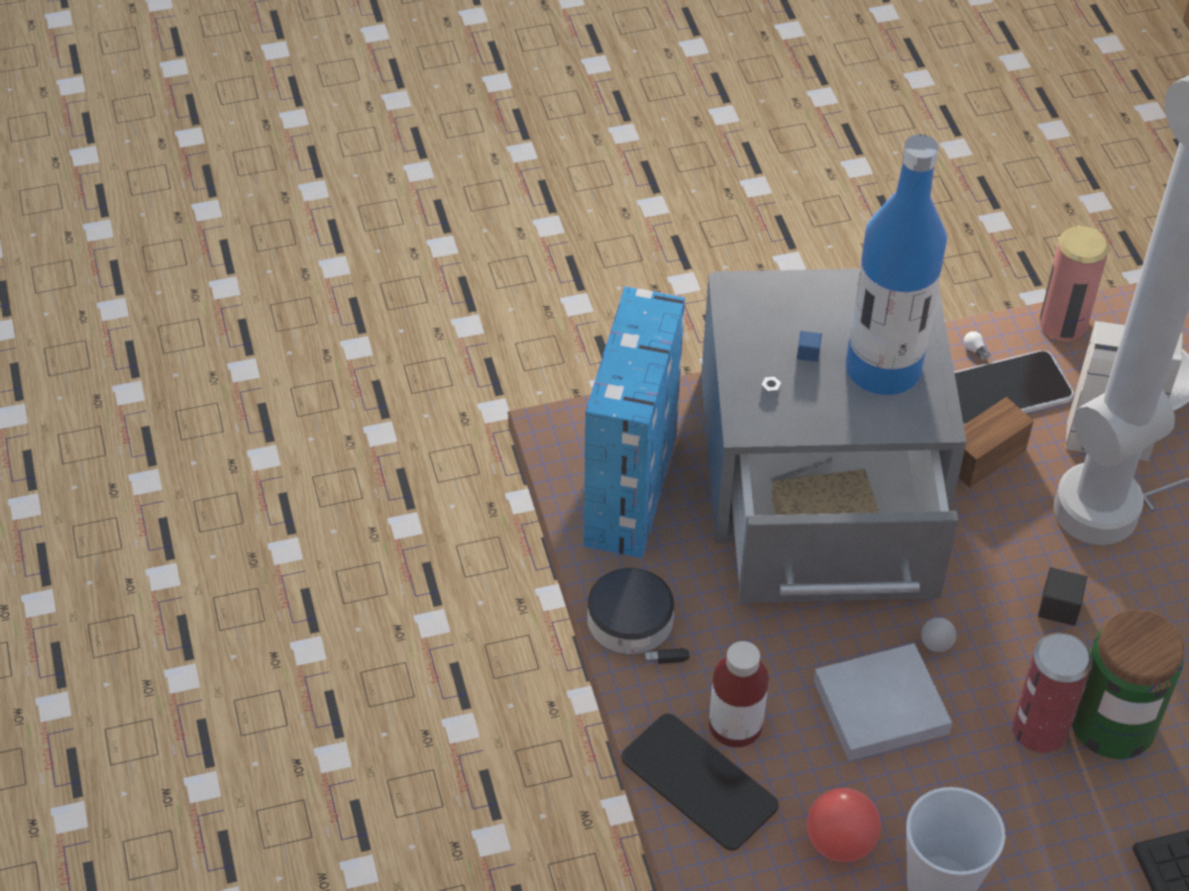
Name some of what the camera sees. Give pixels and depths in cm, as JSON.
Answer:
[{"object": "block", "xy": [994, 441], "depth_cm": 229.3}]

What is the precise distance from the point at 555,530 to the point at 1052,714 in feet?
1.76

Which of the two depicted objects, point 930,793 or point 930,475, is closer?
point 930,793

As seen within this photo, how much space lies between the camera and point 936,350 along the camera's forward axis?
7.299 feet

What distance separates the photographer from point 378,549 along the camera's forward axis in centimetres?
303.9

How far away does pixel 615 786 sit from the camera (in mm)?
2816

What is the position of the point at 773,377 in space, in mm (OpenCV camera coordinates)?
(176, -67, 2190)

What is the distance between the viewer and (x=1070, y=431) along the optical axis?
7.627 ft

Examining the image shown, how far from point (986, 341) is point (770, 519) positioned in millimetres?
462

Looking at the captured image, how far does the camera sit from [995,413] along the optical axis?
7.598 ft

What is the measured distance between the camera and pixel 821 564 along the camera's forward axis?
2.16 meters

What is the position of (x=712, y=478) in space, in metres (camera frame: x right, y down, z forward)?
(0.121, 0.034, 2.285)

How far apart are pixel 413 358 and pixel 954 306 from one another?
80.9 cm

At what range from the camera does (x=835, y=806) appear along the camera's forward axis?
200.9 centimetres

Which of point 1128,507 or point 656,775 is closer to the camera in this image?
point 656,775

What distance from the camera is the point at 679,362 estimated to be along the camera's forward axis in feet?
7.36

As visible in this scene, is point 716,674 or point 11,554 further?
point 11,554

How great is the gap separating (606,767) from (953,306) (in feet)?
3.10
